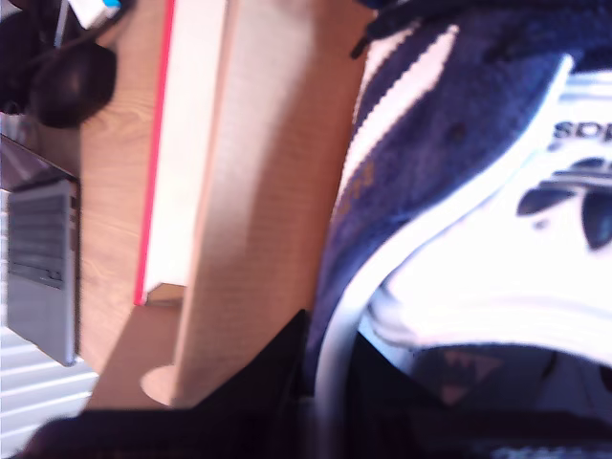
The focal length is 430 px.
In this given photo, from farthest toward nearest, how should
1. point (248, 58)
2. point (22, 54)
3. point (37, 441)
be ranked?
1. point (22, 54)
2. point (248, 58)
3. point (37, 441)

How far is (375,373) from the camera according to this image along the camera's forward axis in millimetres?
91

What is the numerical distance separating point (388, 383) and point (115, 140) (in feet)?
1.50

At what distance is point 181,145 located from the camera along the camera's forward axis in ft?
1.10

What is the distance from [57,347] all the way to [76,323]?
45 mm

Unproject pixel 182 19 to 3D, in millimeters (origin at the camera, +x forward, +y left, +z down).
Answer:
(310, 92, -149)

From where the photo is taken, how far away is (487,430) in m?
0.05

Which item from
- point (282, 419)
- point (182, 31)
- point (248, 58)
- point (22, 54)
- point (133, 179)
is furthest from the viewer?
point (22, 54)

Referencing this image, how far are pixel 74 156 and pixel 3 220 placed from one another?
0.29 metres

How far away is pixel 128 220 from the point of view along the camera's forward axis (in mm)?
439

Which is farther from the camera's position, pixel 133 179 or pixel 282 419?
pixel 133 179

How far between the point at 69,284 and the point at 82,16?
303 mm

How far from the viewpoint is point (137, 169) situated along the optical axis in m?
0.42

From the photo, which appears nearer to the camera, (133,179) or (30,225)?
(133,179)

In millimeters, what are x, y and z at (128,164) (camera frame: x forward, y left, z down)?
(440, 184, -65)

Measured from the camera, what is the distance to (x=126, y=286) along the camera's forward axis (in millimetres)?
441

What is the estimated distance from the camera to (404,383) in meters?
0.09

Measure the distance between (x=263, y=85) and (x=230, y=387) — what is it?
101 mm

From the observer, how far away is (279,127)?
0.16m

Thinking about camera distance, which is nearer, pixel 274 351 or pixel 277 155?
pixel 274 351

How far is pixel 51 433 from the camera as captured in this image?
0.05 meters

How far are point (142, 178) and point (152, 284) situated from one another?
0.445 feet

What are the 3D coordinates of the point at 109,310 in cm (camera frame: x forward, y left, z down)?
(47.1, 21.8, 8.7)
